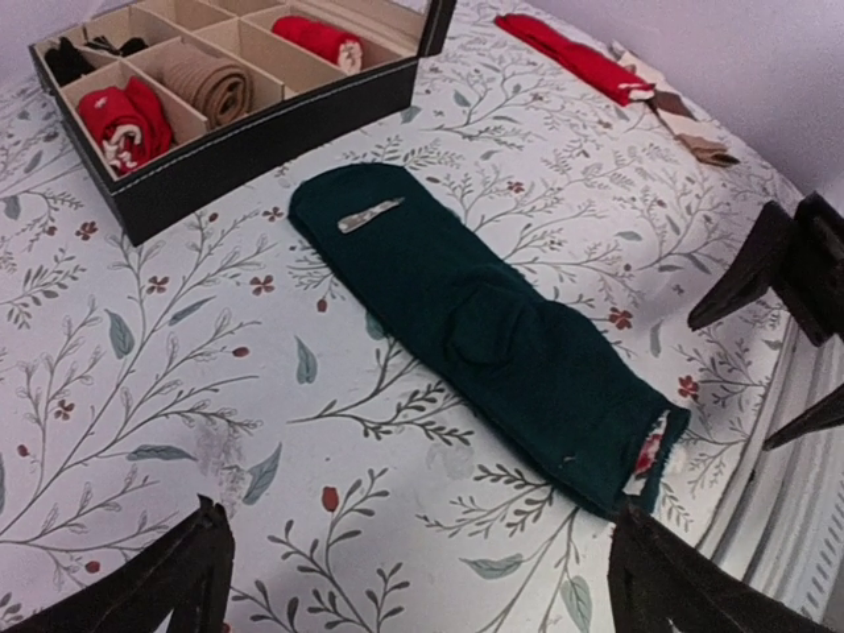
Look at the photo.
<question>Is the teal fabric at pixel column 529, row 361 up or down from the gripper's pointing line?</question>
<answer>down</answer>
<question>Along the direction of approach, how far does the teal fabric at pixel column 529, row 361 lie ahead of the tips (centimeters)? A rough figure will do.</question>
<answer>12 cm</answer>
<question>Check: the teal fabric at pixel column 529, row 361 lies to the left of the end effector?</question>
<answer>no</answer>
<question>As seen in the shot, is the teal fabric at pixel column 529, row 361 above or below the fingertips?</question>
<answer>above</answer>
